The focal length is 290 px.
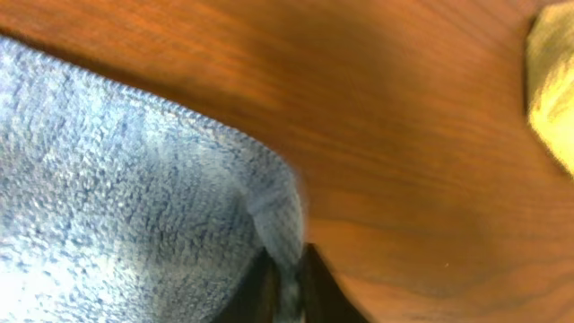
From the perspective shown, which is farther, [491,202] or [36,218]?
[491,202]

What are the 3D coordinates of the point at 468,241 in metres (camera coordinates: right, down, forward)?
(0.121, 0.054, 0.190)

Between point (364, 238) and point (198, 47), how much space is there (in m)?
0.13

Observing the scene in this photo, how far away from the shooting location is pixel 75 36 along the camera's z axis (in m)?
0.11

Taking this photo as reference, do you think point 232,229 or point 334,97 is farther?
point 334,97

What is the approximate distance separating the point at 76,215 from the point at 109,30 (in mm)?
74

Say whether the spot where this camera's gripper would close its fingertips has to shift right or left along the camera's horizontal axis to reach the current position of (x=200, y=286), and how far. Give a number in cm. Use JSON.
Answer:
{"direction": "left", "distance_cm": 3.4}

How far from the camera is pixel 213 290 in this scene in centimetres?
12.1

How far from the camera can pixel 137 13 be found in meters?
0.12

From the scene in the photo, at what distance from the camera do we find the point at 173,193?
118 millimetres

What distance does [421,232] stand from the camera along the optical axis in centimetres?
17.5

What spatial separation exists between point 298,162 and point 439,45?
130 millimetres

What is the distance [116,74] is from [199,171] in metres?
0.05

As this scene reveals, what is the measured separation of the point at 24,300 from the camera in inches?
3.87

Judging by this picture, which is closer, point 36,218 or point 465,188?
point 36,218

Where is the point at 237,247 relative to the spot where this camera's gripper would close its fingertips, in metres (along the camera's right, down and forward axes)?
(-0.020, 0.002, 0.030)

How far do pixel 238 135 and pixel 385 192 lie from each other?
91 millimetres

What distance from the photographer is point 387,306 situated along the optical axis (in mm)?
163

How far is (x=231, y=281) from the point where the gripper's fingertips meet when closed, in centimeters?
4.0

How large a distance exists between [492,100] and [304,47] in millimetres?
152

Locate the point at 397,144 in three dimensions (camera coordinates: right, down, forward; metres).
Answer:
(0.067, -0.009, 0.171)

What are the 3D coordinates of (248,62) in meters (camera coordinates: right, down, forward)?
(-0.017, -0.047, 0.139)

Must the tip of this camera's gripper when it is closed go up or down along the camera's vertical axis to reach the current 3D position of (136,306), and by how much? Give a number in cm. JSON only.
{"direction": "down", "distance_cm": 2.1}

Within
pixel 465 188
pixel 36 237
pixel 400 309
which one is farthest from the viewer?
pixel 465 188

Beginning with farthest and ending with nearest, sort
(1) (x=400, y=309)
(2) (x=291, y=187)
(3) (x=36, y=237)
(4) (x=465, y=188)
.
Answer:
(4) (x=465, y=188)
(1) (x=400, y=309)
(2) (x=291, y=187)
(3) (x=36, y=237)

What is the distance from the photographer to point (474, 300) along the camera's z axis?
0.19 meters

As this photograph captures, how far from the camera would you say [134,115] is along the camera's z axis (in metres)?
0.11
